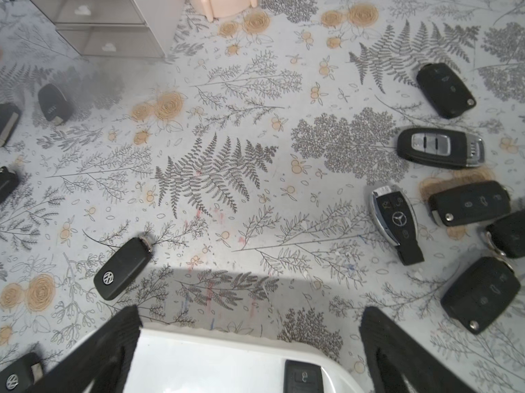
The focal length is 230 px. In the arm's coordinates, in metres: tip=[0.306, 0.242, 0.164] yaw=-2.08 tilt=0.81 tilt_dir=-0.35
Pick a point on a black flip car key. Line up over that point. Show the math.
Black flip car key: at (113, 278)
Spot straight below the gripper: (274, 292)
Gap right in the picture: about -0.172 m
Gap up in the picture: about 0.011 m
Picture right, in the arm's axes = (cos(yaw), sin(yaw)) = (cos(-2.08), sin(-2.08)) = (-0.487, -0.873)
Picture up, in the arm's axes = (-sin(yaw), cos(yaw)) = (0.873, -0.487)
Move = gap right * picture right + gap up * picture up = -0.172 * (-0.487, -0.873) + 0.011 * (0.873, -0.487) = (0.093, 0.145) m
Goal = tip + move = (0.306, 0.242) + (0.093, 0.145) = (0.399, 0.387) m
Distance to move = sqrt(0.093^2 + 0.145^2) = 0.172 m
Lined up before moving (within 0.02 m)? 0.172 >= 0.02, so no
